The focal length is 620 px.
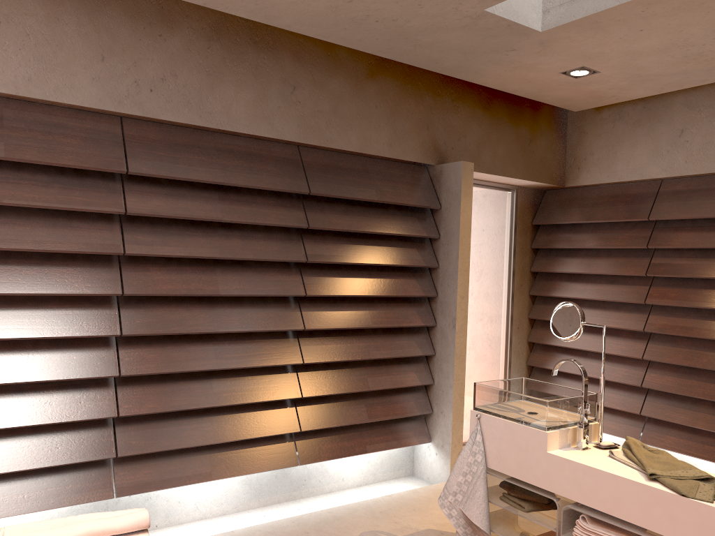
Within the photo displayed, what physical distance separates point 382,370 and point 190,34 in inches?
85.9

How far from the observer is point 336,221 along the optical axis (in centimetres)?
357

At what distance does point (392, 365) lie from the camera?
3.89 meters

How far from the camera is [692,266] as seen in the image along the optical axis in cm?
398

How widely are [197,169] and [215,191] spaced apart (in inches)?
6.3

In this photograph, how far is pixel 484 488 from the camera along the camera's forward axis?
2.68 metres

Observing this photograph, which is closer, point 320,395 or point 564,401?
point 564,401

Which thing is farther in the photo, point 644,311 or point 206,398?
point 644,311

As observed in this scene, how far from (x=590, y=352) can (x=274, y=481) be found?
8.32ft

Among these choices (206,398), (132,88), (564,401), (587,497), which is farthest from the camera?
(206,398)

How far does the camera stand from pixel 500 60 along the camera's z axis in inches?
136

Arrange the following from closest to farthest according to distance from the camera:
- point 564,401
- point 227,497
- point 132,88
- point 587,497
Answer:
point 587,497
point 564,401
point 132,88
point 227,497

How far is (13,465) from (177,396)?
746mm

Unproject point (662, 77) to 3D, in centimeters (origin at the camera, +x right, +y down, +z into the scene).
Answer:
(179, -112, 364)

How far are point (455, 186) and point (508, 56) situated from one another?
847 mm

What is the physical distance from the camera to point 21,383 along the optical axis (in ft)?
8.72

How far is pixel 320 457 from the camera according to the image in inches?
139

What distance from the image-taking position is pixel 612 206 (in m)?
4.48

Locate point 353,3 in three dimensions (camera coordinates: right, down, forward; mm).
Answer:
(-17, -1191, 2783)

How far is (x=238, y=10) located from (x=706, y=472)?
275cm

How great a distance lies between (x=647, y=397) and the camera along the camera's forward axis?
13.9ft

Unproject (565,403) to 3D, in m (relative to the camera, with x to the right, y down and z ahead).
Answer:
(0.86, 0.56, 2.55)

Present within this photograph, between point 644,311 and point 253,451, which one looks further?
point 644,311
